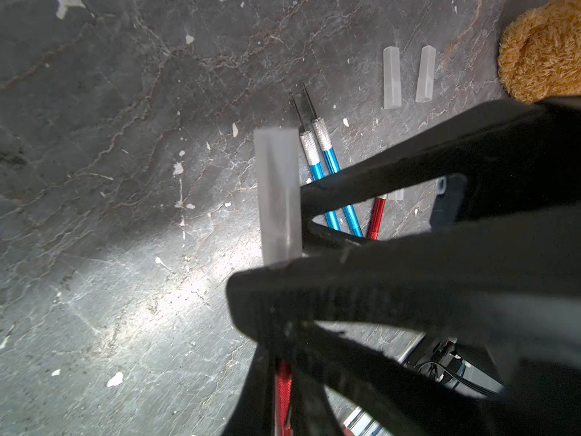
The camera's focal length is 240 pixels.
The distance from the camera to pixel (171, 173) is 124mm.
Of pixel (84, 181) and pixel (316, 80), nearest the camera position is pixel (84, 181).
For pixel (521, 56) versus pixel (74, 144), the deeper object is pixel (521, 56).
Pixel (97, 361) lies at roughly 126mm from the camera.
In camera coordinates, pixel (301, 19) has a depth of 142mm.
